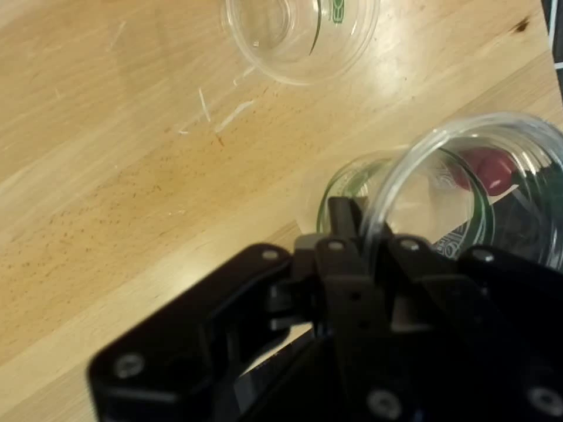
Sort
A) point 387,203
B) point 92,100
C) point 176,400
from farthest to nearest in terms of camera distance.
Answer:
point 92,100 → point 387,203 → point 176,400

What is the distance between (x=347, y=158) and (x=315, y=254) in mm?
309

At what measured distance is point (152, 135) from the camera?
1.212 ft

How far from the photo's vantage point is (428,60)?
416 millimetres

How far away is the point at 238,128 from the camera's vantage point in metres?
0.386

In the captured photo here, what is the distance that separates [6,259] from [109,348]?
340 mm

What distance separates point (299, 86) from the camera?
391 millimetres

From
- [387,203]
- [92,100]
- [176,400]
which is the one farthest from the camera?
[92,100]

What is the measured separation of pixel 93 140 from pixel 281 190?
0.169m

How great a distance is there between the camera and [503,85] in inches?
17.39

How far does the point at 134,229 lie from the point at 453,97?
33.3 centimetres

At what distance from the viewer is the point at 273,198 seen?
1.342 feet

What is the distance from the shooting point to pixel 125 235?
38.2 cm

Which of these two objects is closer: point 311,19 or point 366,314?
point 366,314

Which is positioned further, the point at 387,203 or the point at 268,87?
the point at 268,87

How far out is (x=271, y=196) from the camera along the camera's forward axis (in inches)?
16.07

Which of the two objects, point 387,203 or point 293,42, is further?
point 293,42

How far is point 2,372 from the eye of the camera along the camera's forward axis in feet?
1.269

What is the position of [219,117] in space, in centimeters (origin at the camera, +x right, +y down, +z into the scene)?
(-5.5, -8.3, 38.0)

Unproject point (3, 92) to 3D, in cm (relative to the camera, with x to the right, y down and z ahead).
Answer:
(-21.7, -9.3, 33.6)

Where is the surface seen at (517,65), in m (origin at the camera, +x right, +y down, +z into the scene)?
(0.240, -0.148, 0.441)

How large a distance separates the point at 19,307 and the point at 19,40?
0.730 ft

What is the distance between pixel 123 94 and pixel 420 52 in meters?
0.275
